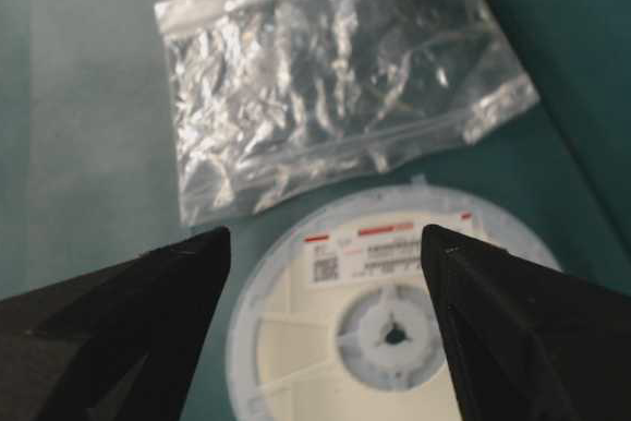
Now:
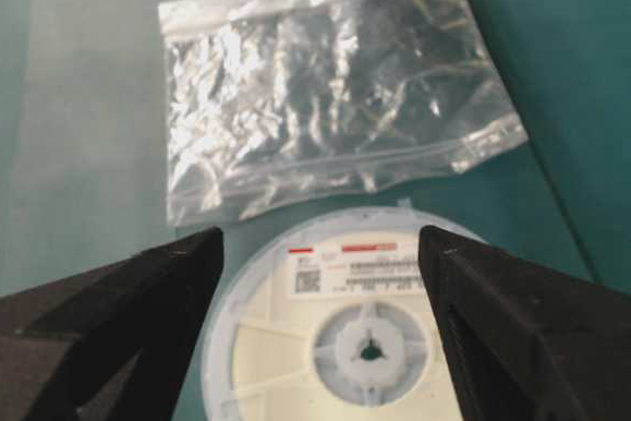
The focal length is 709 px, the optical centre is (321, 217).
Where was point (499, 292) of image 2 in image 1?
on the gripper
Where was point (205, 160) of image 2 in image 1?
[214, 157]
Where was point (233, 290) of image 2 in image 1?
[252, 285]
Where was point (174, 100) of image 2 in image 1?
[179, 99]
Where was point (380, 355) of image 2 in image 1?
[405, 338]
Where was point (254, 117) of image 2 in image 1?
[259, 107]
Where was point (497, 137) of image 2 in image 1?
[508, 101]
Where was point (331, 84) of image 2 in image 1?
[334, 65]
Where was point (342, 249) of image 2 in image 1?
[359, 233]
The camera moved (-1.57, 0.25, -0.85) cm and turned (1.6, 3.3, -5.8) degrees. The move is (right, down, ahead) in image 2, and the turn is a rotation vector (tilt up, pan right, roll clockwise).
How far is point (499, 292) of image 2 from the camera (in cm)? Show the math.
In image 1: it moves with the camera, so can't triangulate
Depth ≈ 10.2 cm
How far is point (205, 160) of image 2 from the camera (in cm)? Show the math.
In image 1: (214, 157)
Lens distortion: small
Corrected for the turn = (214, 157) rotated by (-1.6, -3.3, 5.8) degrees = (178, 164)
Shift in x = 178 - 205 = -27 px
Pixels from centre = 178 - 321 = -143 px
Depth = (focal length * move right - pixels from centre * move ahead) / shift = (709 * (-1.57) - (-143) * (-0.85)) / (-27) = (-1113.13 - 121.55) / (-27) = -1234.68 / (-27) = 45.7 cm
